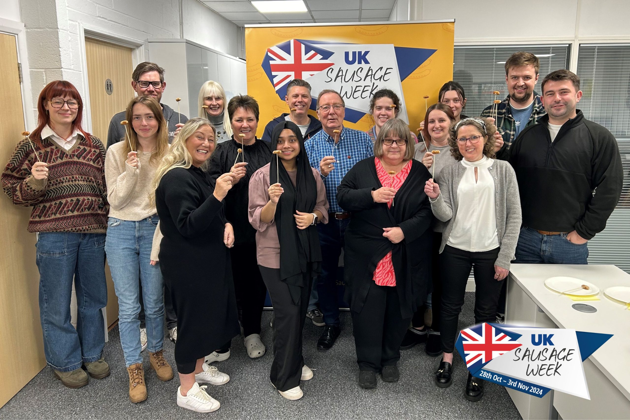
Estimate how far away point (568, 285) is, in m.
1.977
